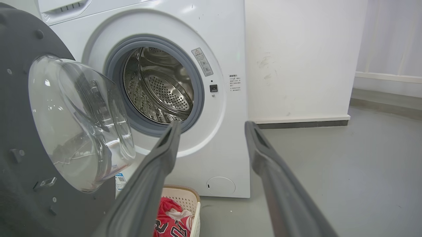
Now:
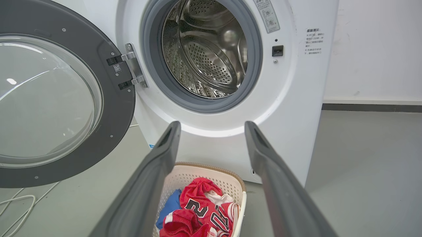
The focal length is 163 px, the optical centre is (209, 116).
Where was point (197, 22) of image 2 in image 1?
[156, 59]
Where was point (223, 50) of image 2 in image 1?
[180, 82]
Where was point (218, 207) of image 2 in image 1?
[178, 222]
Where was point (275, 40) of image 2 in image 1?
[211, 81]
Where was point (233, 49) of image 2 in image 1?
[188, 82]
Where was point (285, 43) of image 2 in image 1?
[218, 83]
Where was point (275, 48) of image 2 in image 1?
[212, 86]
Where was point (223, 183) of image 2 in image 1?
[182, 199]
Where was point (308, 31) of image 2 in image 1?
[230, 76]
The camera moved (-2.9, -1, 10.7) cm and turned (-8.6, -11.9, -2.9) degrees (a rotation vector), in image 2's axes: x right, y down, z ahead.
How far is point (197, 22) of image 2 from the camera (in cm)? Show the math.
Match in image 1: (156, 59)
Lens distortion: small
With the camera's turn undone = (156, 59) rotated by (8.6, 11.9, 2.9) degrees = (193, 31)
Parallax in y = 31 - 22 = 9 px, too small to triangulate
Depth by eye ~ 73.6 cm
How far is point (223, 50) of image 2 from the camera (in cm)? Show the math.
Match in image 1: (180, 82)
Lens distortion: small
With the camera's turn undone = (180, 82) rotated by (8.6, 11.9, 2.9) degrees = (216, 55)
Parallax in x = 216 - 223 = -7 px, too small to triangulate
Depth by eye ~ 75.9 cm
